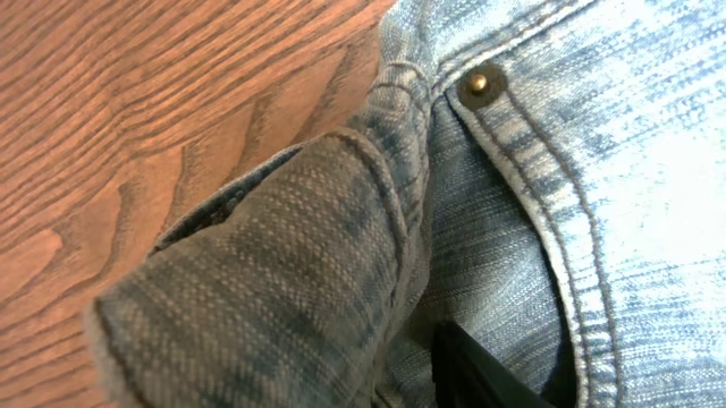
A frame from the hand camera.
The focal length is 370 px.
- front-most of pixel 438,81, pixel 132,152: pixel 438,81
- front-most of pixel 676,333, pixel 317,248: pixel 317,248
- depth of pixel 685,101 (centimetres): 9
